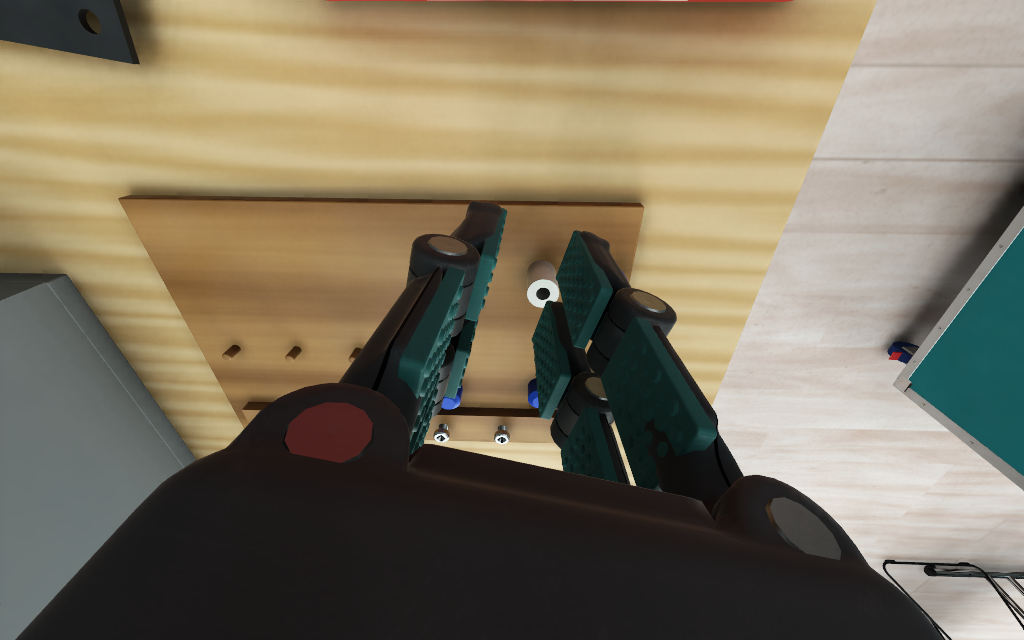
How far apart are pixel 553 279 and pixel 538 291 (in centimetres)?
1.2

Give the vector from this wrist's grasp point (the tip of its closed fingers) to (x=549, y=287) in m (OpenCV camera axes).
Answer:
(0.016, -0.010, 0.054)

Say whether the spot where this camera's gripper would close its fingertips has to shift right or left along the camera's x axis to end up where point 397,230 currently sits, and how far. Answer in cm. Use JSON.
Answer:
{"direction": "left", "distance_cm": 6.3}

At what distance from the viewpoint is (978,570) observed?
6.298 ft

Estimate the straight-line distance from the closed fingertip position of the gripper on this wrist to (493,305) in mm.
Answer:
90

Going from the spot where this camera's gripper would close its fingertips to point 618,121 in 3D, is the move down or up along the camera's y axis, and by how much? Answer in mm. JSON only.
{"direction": "up", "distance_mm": 86}

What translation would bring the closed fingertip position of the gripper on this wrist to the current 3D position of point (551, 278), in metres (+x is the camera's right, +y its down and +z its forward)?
(0.017, -0.015, 0.056)

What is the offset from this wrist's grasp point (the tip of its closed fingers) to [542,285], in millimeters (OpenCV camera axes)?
(12, -11, 54)

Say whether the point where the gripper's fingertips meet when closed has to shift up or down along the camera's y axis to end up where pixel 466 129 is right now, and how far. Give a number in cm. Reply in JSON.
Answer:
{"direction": "up", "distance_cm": 8.5}

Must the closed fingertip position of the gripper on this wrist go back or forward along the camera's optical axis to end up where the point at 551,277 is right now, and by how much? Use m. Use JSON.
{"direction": "forward", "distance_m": 0.057}

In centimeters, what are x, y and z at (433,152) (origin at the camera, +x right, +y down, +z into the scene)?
(-3.9, -8.2, 18.1)

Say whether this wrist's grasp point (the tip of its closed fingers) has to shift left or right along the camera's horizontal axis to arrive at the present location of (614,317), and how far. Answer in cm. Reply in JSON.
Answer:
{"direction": "right", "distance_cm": 2.2}

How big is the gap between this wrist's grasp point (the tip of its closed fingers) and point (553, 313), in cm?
1.7

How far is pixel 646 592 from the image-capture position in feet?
0.104

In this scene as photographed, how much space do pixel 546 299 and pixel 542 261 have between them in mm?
25

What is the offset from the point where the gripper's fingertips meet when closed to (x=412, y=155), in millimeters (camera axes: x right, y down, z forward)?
(-52, -75, 53)

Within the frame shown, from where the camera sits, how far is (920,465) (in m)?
1.529

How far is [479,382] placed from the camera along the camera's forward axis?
9.84 inches

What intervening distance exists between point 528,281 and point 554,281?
1.4 cm

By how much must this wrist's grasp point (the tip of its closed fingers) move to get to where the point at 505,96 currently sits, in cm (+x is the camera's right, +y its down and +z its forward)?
(-0.6, -9.6, 3.9)
